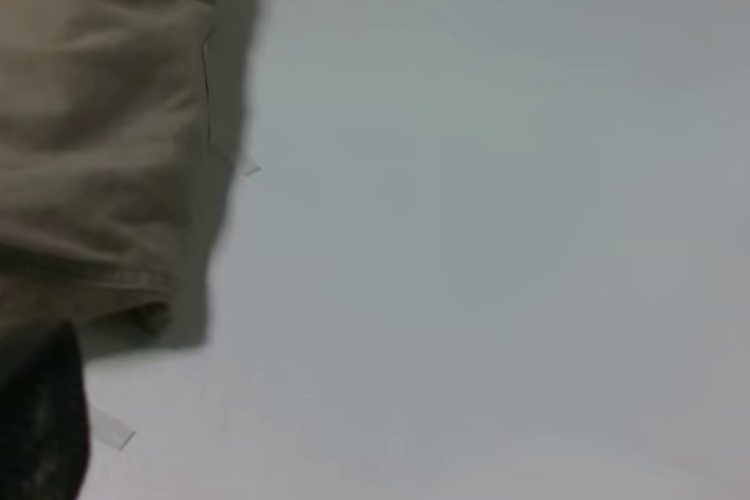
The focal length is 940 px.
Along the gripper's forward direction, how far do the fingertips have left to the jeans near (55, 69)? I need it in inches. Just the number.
11
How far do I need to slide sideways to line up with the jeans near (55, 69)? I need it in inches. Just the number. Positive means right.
-5
